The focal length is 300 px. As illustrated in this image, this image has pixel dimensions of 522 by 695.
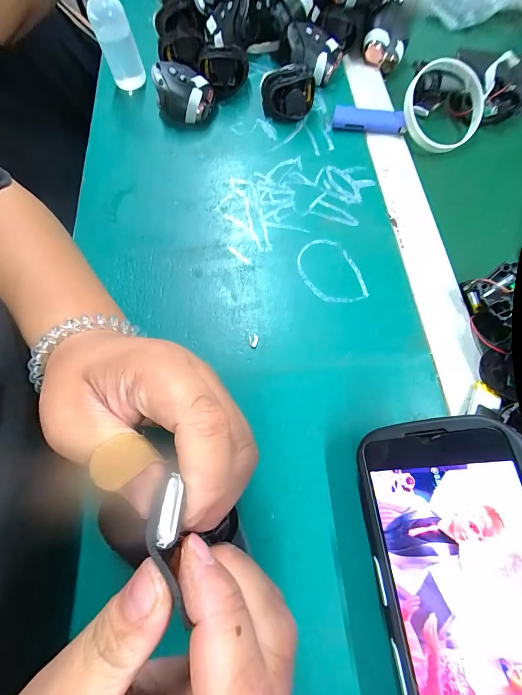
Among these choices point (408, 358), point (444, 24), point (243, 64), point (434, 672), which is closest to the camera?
point (434, 672)

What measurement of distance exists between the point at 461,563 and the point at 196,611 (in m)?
0.142

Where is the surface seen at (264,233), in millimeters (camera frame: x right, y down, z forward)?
(4, -106, 276)

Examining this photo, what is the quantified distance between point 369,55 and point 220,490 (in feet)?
1.595

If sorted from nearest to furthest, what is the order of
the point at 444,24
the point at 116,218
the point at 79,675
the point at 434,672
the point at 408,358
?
the point at 79,675 < the point at 434,672 < the point at 408,358 < the point at 116,218 < the point at 444,24

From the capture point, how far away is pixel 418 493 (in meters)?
0.166

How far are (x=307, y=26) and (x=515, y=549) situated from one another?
0.486 meters

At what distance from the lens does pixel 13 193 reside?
23.3cm

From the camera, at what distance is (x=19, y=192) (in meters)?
0.239

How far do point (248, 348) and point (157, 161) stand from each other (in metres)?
0.236

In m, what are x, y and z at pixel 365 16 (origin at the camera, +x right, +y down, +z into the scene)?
(0.122, -0.384, 0.345)

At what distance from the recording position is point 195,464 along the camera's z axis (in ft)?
0.304

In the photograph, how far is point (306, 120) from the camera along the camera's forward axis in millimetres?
325

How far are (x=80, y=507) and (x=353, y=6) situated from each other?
55.9 centimetres

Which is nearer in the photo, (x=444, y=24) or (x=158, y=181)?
(x=158, y=181)

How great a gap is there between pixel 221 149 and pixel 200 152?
2.2 cm

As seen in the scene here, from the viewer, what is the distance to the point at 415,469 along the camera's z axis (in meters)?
0.170

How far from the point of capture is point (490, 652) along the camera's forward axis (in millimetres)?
136

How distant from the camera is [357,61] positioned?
36.4 cm

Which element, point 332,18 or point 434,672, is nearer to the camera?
point 434,672

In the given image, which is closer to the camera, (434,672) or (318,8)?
(434,672)

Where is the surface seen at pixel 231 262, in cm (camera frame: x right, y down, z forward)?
(-2.7, -7.7, 26.8)

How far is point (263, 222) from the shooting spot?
0.280 metres
